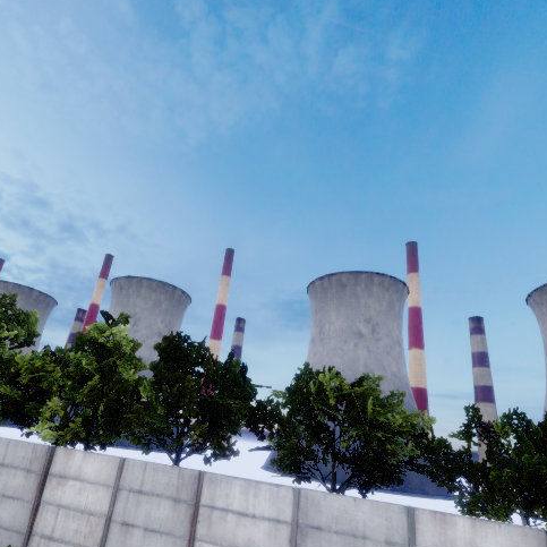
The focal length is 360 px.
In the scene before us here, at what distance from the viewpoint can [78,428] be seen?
1616 centimetres

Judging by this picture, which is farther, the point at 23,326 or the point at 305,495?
the point at 23,326

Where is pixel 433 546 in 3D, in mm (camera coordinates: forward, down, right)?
(8951, 6942, 3991)

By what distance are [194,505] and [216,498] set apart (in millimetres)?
789

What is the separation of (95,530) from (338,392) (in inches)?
396

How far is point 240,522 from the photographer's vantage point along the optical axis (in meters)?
10.0

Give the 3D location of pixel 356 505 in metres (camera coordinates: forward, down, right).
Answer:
(9.68, 6.44, 2.24)

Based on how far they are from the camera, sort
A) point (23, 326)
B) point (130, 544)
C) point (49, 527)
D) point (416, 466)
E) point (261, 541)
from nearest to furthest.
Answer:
point (261, 541)
point (130, 544)
point (49, 527)
point (416, 466)
point (23, 326)

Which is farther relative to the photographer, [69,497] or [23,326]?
[23,326]

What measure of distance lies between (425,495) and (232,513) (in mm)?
63937

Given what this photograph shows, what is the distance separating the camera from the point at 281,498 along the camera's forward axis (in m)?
10.1

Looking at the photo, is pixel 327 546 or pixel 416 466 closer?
pixel 327 546

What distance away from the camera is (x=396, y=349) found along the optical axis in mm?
80210

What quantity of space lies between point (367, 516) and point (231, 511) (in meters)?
3.87

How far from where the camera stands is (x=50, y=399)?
1713 centimetres

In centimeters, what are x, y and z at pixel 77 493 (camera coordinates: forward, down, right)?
(1143, 765, -678)

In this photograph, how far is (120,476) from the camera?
11.4 m

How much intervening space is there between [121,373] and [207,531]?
394 inches

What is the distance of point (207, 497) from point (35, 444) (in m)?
7.17

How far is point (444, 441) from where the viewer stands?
580 inches

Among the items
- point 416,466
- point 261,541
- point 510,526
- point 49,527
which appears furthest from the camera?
point 416,466

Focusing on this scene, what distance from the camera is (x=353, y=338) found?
78.8 metres

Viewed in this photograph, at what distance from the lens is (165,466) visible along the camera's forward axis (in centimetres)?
1123
